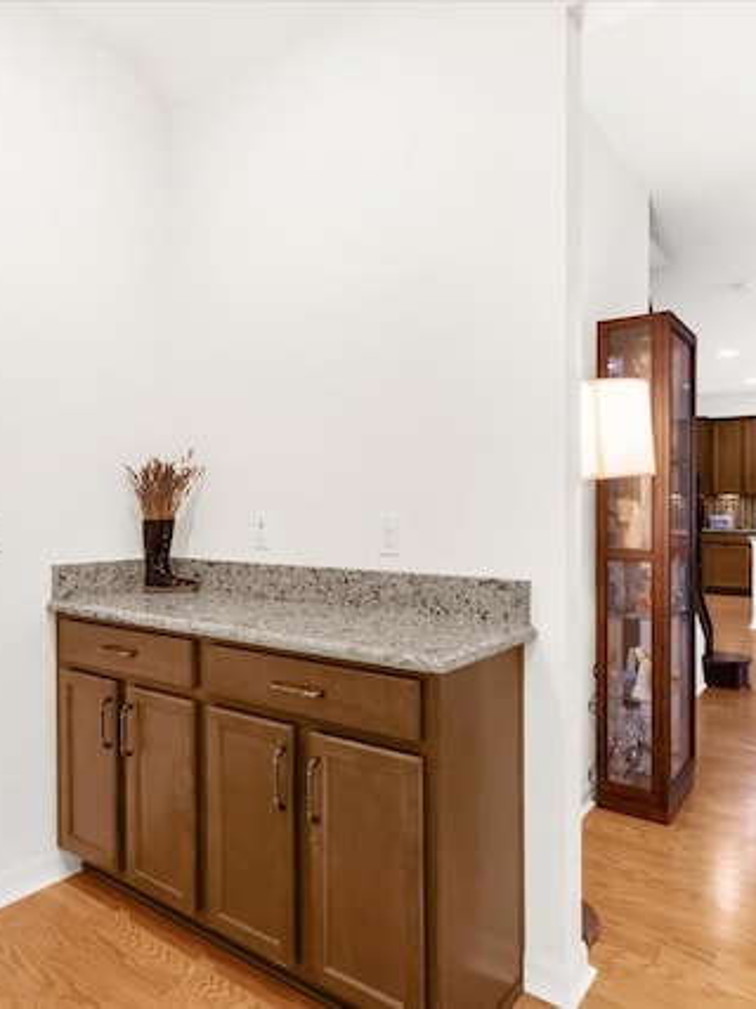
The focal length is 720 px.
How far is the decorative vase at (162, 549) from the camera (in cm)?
269.5
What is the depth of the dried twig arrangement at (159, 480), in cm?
273.8
